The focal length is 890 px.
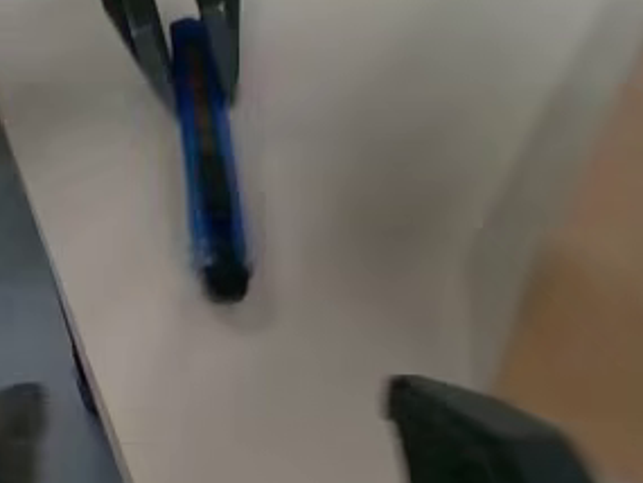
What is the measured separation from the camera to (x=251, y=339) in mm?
245

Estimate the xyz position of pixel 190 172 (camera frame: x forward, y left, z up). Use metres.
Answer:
(0.271, 0.041, 0.021)

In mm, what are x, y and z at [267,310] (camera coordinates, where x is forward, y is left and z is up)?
(252, 16, -19)

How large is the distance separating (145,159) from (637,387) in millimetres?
166

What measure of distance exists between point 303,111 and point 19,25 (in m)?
0.123

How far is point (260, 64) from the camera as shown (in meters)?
0.327

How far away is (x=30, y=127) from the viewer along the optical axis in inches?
11.98

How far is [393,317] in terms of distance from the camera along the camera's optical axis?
0.251 m

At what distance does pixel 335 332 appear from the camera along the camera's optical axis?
9.74 inches

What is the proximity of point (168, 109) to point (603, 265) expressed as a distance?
6.48 inches

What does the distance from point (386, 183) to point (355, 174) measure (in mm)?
10

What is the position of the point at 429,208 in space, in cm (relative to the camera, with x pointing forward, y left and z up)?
(28.0, -3.1, 1.0)

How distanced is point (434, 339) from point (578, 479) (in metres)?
0.169

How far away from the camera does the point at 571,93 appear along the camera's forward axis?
31.9cm

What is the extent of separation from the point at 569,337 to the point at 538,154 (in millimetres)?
106

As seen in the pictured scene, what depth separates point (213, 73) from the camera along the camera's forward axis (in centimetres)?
30.1

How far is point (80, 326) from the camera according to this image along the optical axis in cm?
24.7

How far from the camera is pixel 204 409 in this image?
22.9 cm
